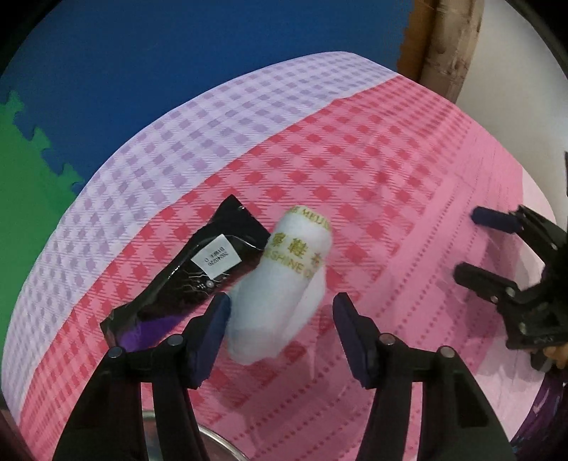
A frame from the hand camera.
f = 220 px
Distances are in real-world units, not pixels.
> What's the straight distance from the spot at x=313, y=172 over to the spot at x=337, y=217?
About 4.9 centimetres.
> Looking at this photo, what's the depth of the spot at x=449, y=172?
About 18.0 centimetres.
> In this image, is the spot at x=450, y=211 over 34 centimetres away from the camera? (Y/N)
N.
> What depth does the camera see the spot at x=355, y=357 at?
About 6.9 centimetres.
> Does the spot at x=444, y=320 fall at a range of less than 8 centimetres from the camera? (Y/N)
N.
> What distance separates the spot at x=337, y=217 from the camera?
About 16.2 centimetres.
